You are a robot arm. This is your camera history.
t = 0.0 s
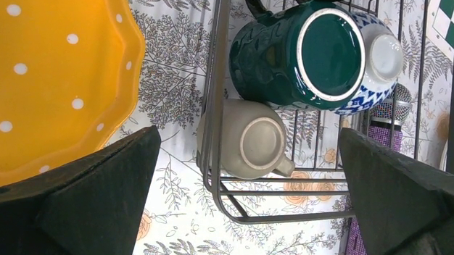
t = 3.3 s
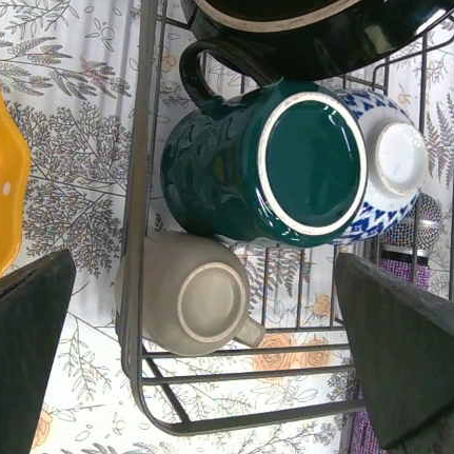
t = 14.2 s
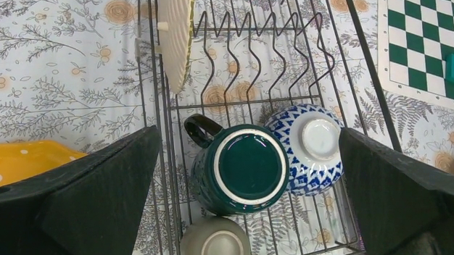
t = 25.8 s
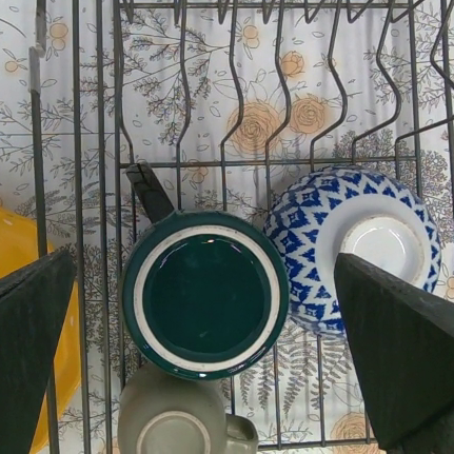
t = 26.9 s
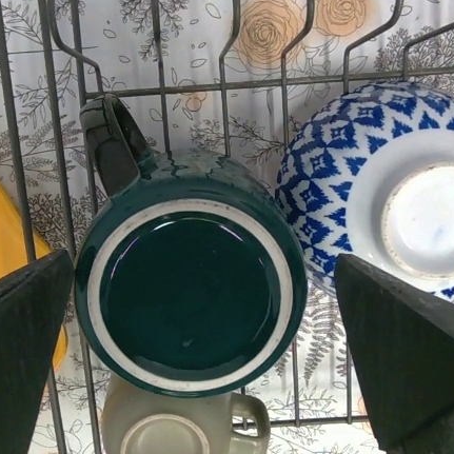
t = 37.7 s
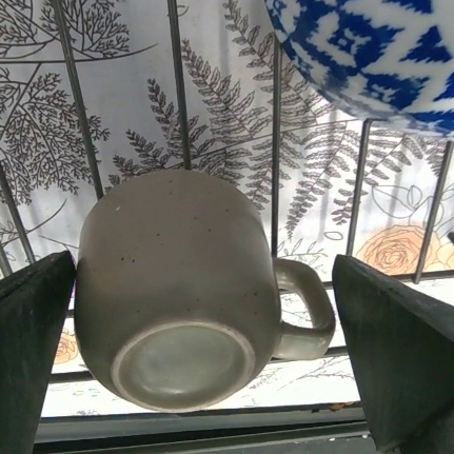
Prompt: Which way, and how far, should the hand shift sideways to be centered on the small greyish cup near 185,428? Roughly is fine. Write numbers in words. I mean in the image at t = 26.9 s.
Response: Seven millimetres to the left.

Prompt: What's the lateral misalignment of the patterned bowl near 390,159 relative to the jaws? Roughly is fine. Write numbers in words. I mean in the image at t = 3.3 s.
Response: One hundred eighteen millimetres to the right.

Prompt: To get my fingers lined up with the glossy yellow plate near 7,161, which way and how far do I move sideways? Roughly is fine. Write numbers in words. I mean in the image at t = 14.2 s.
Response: Two hundred fifty-two millimetres to the left.

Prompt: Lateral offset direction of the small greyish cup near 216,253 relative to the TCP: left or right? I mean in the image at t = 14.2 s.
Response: Left.

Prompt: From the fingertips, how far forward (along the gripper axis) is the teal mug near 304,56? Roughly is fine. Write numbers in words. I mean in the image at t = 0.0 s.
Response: Eighty-one millimetres.

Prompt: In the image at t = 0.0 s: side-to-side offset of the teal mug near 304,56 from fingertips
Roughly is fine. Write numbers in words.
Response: Forty millimetres to the right.

